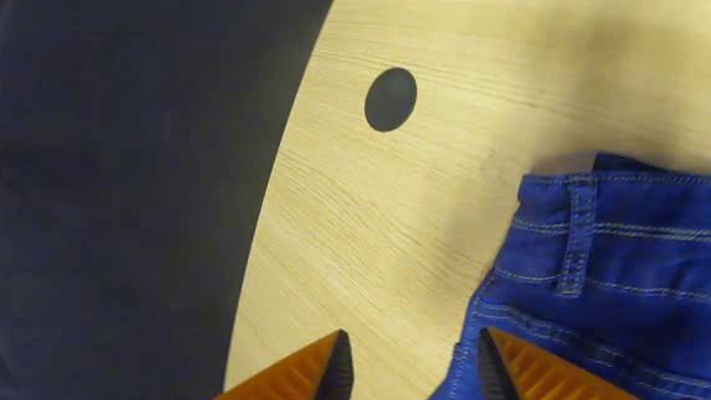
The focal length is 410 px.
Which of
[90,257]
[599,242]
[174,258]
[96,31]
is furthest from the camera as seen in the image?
[174,258]

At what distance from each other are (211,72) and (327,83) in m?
0.109

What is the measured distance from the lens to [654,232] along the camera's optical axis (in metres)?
0.134

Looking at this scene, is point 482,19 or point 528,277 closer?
point 528,277

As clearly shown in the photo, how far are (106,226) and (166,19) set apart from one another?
0.191m

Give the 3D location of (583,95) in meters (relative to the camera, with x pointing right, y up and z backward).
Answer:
(0.122, 0.062, -0.178)

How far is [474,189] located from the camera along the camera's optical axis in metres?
0.228

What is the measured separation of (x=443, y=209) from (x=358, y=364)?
0.531 feet

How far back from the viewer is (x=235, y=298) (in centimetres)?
42.4

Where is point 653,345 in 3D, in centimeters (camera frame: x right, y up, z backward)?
(12.9, -7.8, -12.7)

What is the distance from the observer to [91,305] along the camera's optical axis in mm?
289

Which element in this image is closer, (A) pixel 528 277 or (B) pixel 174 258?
(A) pixel 528 277

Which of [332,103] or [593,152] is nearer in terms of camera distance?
[593,152]

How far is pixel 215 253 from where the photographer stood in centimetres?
37.9

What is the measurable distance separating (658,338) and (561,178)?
10.1 cm

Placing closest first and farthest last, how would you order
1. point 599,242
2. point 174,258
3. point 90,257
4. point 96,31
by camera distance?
point 599,242 → point 96,31 → point 90,257 → point 174,258

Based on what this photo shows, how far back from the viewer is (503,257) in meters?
0.195

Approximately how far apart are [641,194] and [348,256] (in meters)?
0.219

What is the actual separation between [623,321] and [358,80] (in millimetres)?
278

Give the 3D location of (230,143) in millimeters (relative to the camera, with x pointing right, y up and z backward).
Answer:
(-115, 56, -342)

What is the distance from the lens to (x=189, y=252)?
353 mm

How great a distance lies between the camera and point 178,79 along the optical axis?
0.917 ft

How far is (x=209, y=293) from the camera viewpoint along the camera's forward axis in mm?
393
